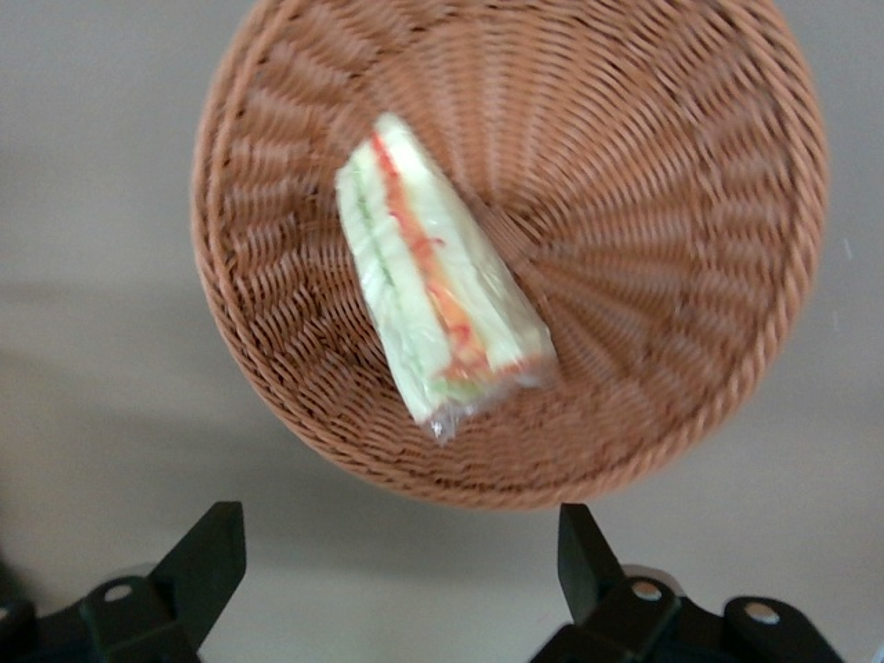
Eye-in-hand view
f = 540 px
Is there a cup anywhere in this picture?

No, there isn't a cup in view.

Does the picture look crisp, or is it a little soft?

It looks a little soft and blurry.

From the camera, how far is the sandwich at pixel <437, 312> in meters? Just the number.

0.205

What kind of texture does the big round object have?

It has a woven, wicker-like texture with strands spreading out from the middle.

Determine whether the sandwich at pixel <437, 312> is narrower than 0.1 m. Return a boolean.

true

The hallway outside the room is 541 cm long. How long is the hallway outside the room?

541 cm

